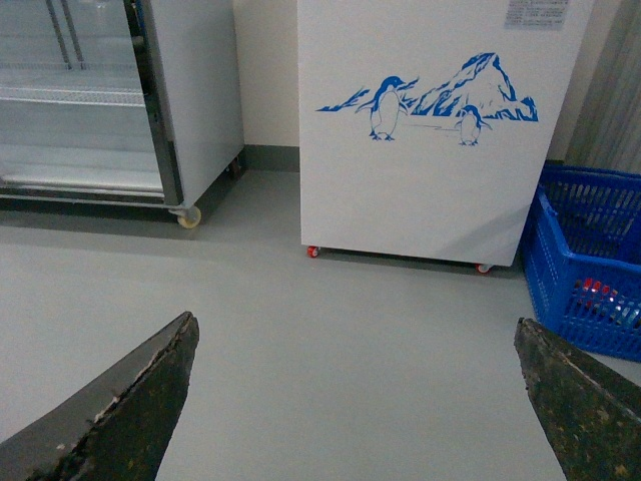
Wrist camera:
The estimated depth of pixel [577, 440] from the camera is 79 mm.
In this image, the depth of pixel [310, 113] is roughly 807 mm.
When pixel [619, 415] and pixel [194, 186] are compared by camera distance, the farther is pixel [194, 186].
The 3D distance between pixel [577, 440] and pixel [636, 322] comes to 809 mm.
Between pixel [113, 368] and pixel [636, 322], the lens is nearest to pixel [113, 368].
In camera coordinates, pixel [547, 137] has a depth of 749 mm.
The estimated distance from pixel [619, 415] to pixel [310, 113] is 799 mm.
